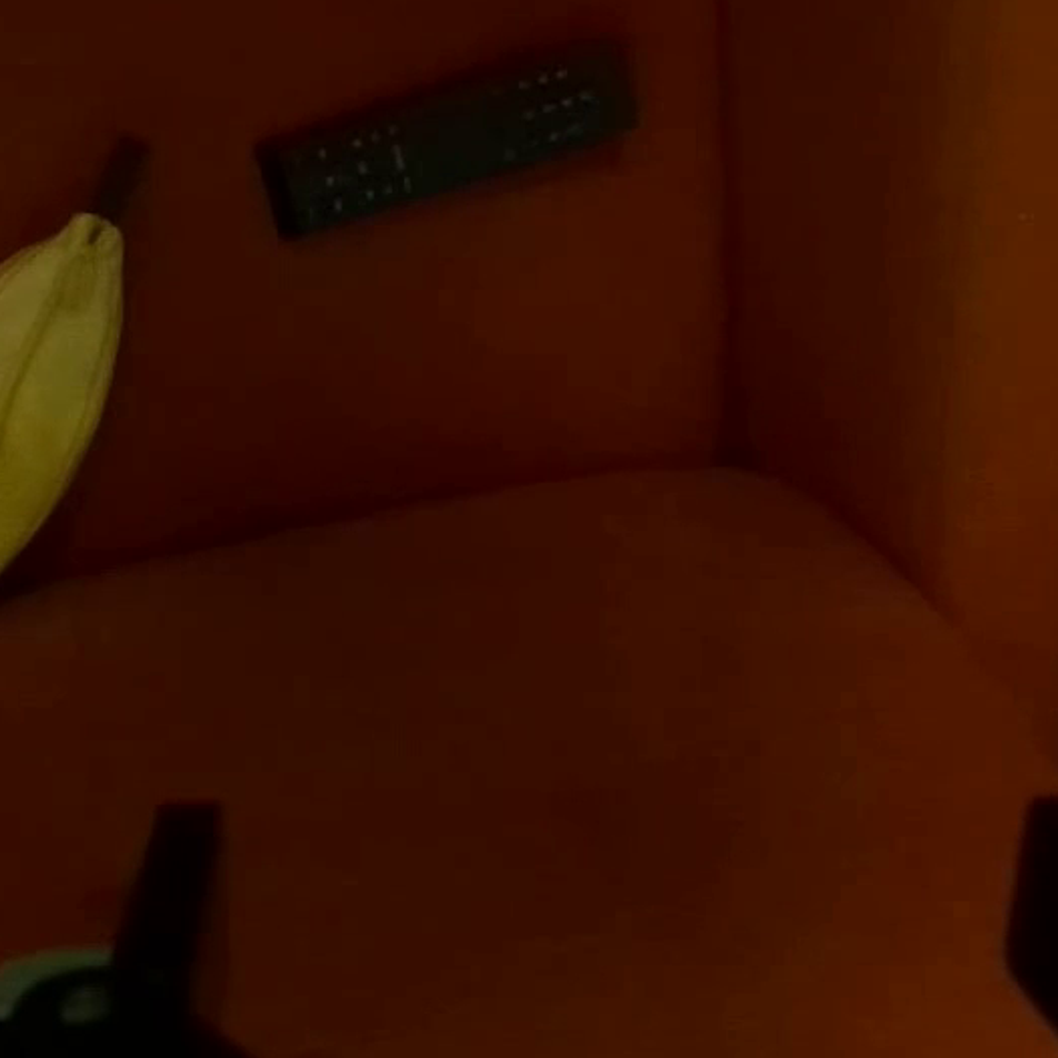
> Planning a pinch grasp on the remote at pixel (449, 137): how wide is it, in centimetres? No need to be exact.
5 centimetres.
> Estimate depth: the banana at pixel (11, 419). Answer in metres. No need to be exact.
0.69 metres.
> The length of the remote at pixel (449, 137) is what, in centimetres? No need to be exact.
18 centimetres.
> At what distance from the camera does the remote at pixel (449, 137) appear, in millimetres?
711 millimetres.
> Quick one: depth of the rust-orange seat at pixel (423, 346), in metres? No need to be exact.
0.77 metres.
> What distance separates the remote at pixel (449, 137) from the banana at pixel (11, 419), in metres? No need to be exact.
0.25 metres.
